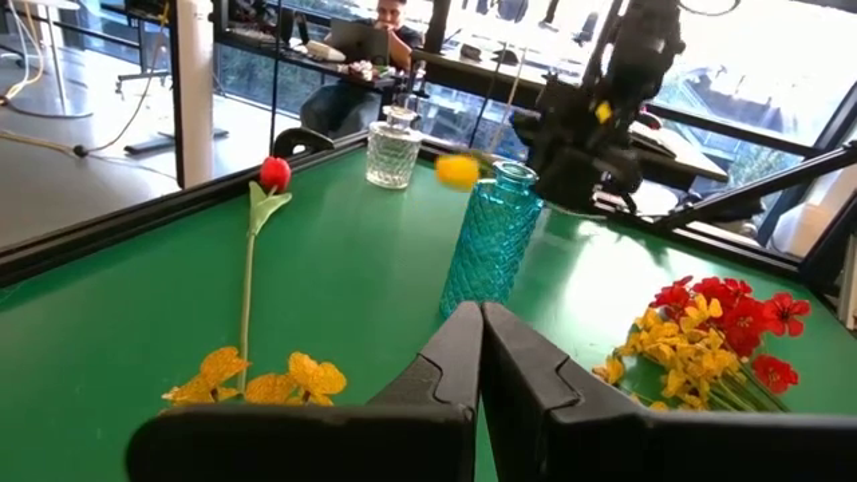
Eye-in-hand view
To tow the green leaf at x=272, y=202 toward the nearer side edge of the picture, do you pull it right?
No.
If you sort the blue vase and the green leaf by x ascending, which is at index 0, the green leaf or the blue vase?
The green leaf.
If the image gets a direction arrow showing which way the blue vase must move to reach the gripper, does it point right or left?
Left.
